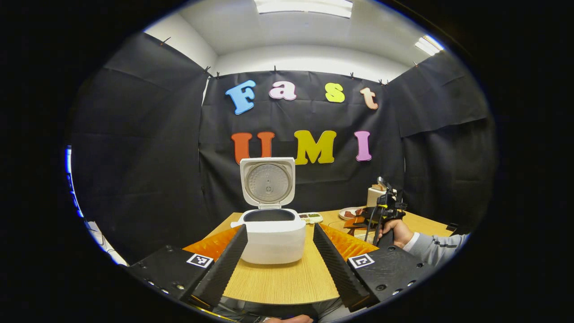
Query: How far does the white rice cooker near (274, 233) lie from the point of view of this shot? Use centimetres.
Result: 32.7
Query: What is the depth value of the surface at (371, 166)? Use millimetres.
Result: 1050
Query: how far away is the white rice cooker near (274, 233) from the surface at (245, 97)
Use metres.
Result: 1.094
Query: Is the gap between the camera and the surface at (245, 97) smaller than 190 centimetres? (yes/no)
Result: yes
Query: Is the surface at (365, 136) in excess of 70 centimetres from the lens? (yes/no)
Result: yes
